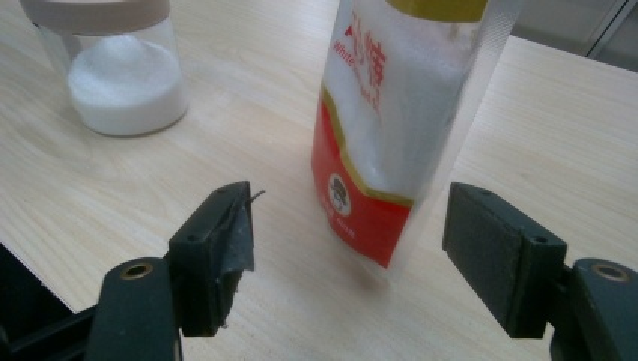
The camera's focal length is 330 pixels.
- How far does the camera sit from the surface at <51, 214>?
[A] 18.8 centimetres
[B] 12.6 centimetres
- A
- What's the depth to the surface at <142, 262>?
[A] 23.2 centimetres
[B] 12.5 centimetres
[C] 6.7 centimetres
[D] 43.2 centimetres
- C
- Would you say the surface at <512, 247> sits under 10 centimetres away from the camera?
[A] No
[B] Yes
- B
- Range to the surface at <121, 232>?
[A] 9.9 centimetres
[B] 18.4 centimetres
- B
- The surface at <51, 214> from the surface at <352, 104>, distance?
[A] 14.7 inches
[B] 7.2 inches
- B
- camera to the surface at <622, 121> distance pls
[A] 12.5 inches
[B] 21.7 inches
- A
